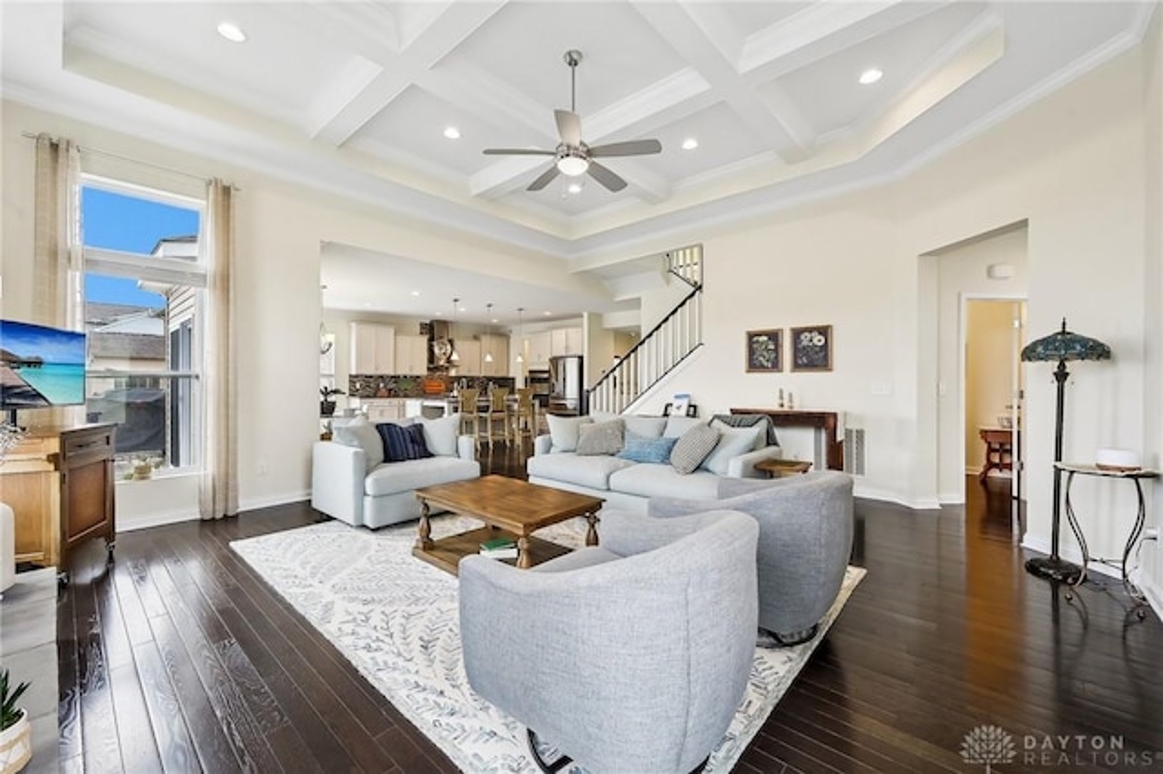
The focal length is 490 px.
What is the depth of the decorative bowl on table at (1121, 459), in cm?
283.8
